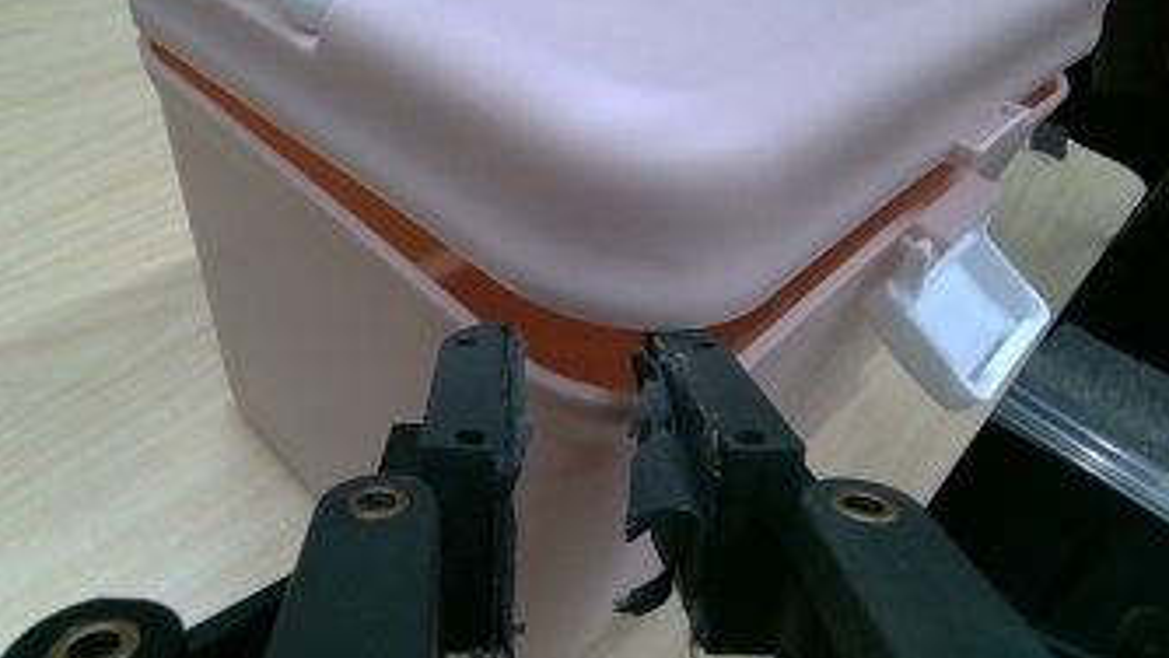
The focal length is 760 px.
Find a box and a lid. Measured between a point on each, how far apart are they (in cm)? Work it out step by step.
Box: at (600, 134), depth ≈ 8.8 cm
Lid: at (635, 103), depth ≈ 8.9 cm
Offset in the image plane ≈ 0.6 cm
Depth offset = 8.9 − 8.8 = 0.1 cm
Total distance = √(offset in the image plane² + depth offset²) = √(0.6² + 0.1²) = 0.6 cm
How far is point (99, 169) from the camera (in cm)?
33.9
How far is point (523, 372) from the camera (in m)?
0.099
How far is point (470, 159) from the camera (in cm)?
9.7
